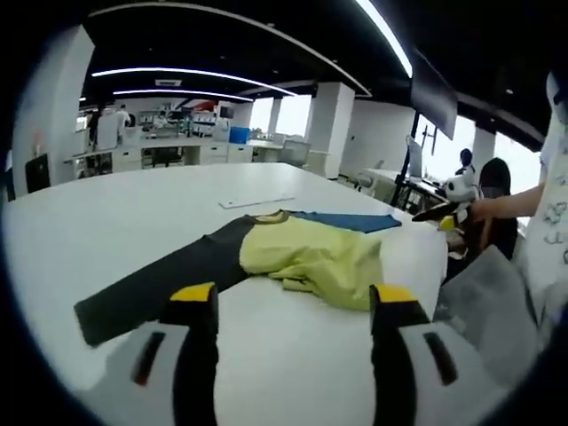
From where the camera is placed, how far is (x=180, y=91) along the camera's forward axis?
15.170ft

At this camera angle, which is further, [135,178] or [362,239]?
[135,178]

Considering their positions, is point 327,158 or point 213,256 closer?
point 213,256

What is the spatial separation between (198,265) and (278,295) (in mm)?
151

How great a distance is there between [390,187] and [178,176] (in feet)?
7.857

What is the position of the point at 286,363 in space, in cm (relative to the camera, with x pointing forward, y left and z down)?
(16.9, 0.7, 18.9)

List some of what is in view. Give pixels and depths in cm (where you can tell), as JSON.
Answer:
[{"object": "crumpled yellow garment", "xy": [311, 257], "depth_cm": 31.6}, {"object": "table", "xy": [106, 213]}, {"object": "long dark strip", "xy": [151, 288], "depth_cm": 21.3}, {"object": "thin white strip", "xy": [257, 202], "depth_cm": 61.6}]

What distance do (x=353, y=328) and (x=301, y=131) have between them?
604.3cm

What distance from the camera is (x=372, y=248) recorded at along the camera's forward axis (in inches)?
12.91

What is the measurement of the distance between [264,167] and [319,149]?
364.0 cm

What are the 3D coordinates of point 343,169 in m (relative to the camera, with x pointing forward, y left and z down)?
(5.437, -1.554, -1.191)

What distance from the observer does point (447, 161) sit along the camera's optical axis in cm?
286.1

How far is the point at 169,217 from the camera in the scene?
419 millimetres

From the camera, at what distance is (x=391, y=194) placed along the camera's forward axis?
225.6 centimetres

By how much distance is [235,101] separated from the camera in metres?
5.952

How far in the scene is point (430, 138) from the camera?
1491 millimetres

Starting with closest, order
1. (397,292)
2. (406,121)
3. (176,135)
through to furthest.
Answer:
(397,292)
(176,135)
(406,121)

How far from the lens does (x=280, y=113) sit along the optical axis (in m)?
5.784
